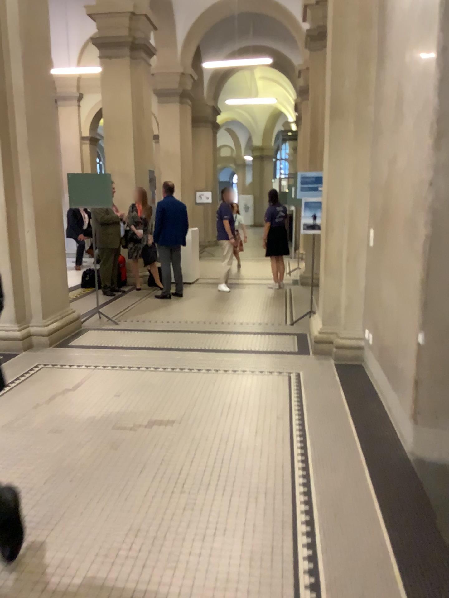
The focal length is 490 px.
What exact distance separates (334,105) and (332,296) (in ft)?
5.86

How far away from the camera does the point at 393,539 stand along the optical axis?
216cm

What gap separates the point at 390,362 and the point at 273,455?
1.15 m

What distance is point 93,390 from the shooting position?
3.90 metres

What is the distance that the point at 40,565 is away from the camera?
6.64 ft

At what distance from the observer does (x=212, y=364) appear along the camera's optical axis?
179 inches

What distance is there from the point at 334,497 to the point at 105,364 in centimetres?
262

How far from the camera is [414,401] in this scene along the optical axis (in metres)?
2.79

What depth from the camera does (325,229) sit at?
15.8 ft

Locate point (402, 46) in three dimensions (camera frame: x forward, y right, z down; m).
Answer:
(3.25, 1.17, -1.61)

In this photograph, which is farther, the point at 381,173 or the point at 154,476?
the point at 381,173

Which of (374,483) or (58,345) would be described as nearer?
(374,483)

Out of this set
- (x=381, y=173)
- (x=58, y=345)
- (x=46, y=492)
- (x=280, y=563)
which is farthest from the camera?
(x=58, y=345)

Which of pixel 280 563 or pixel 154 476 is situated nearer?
pixel 280 563

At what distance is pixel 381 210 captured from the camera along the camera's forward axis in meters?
3.93

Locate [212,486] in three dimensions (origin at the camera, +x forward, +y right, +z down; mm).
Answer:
(2578, -56, 1009)

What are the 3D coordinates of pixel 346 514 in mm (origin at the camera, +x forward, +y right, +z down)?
(2348, 581, 1052)

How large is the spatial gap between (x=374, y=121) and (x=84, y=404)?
3142 mm

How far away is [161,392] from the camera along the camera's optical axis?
387 centimetres

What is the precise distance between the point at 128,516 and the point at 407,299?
6.26 ft

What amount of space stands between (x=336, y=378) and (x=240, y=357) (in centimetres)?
99

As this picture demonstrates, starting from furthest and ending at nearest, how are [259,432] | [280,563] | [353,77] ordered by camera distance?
[353,77] → [259,432] → [280,563]

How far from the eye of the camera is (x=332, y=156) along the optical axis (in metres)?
4.62
